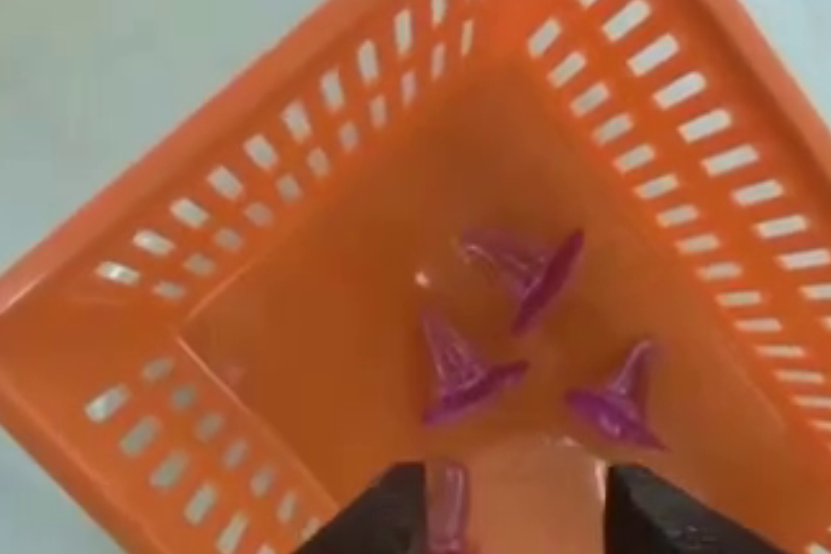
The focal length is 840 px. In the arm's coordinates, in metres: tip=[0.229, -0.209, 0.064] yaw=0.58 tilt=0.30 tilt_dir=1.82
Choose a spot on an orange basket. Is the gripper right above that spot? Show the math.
Orange basket: at (532, 83)
Spot straight below the gripper: (477, 439)
Gap right in the image ≈ 0.010 m
Gap up in the image ≈ 0.071 m
Image right, in the arm's axes = (cos(yaw), sin(yaw)) = (cos(0.58), sin(0.58)) = (0.836, 0.548)
Image up, in the arm's axes = (-sin(yaw), cos(yaw)) = (-0.548, 0.836)
Move = gap right × image right + gap up × image up = 0.010 × (0.836, 0.548) + 0.071 × (-0.548, 0.836) = (-0.031, 0.065) m
Target = tip + move = (0.229, -0.209) + (-0.031, 0.065) = (0.198, -0.144) m
Distance to move = √((-0.031)² + 0.065²) = 0.072 m
Lined up (within 0.02 m)? 0.072 ≥ 0.02, so no
